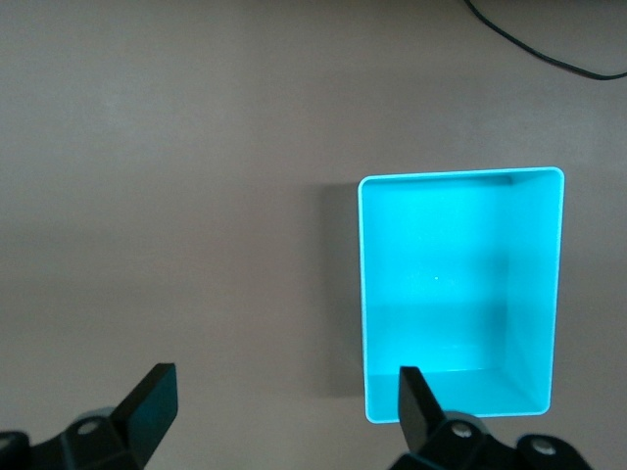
Operator: Guess how far point 443,211 is from the lens. Answer in mm. Just the number.
Robot: 536
Operator: Guess how far point 31,43 is from the lens. Answer in mm. Just the number.
Robot: 504
Operator: Guess how far point 281,31 is from the lens. Answer in mm. Just the number.
Robot: 500
